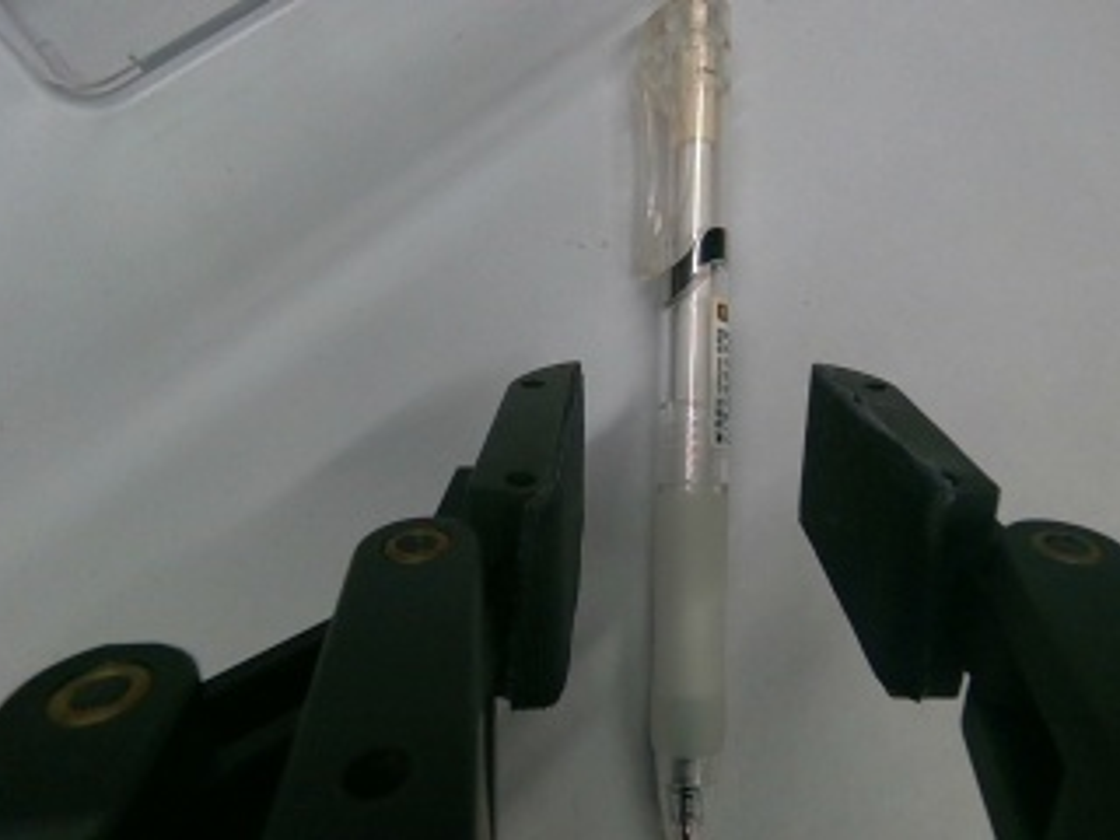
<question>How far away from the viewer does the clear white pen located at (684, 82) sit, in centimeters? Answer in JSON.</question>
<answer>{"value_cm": 13.4}</answer>
